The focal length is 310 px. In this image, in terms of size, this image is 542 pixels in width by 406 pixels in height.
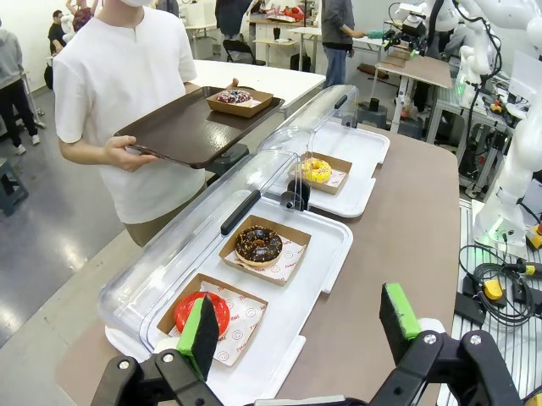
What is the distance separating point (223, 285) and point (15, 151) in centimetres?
365.6

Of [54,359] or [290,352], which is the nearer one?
[290,352]

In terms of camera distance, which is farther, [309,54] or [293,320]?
[309,54]

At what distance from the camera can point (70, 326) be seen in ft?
4.238

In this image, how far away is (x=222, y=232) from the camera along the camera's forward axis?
1.267 feet

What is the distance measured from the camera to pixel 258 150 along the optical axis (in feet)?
1.912

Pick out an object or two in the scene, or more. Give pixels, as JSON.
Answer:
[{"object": "red donut", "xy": [187, 306]}]

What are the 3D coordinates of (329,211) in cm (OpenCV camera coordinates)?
(13.4, 1.0, 68.7)

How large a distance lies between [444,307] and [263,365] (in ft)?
1.185

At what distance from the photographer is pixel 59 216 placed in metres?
1.917

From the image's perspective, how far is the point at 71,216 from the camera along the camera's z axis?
1.916 metres

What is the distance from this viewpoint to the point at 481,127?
214.8 centimetres

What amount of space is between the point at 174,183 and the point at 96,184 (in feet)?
5.902

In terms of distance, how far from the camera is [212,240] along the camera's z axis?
0.382 meters

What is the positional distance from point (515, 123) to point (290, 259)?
2.265 meters

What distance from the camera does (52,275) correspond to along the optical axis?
5.015 ft

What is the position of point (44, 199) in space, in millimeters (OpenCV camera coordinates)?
(-1852, -68, 2039)

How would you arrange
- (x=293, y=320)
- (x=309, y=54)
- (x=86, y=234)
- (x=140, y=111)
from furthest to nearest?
(x=309, y=54) → (x=86, y=234) → (x=140, y=111) → (x=293, y=320)
